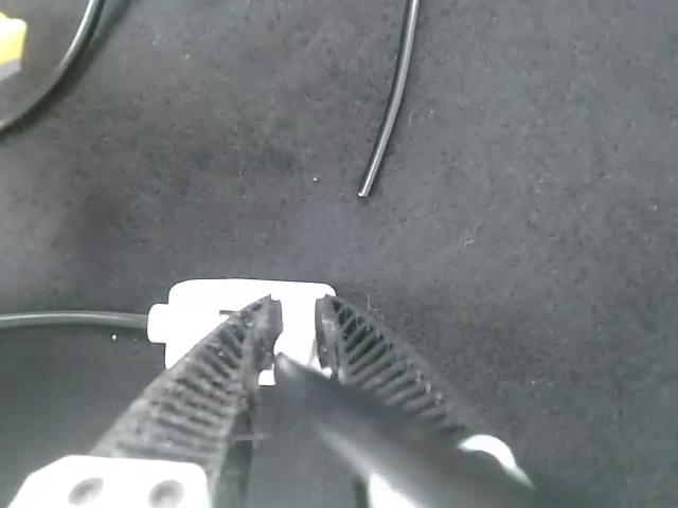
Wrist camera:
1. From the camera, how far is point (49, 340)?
6.1 in
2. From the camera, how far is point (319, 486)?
6.2 in
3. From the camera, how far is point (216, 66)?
6.0 in
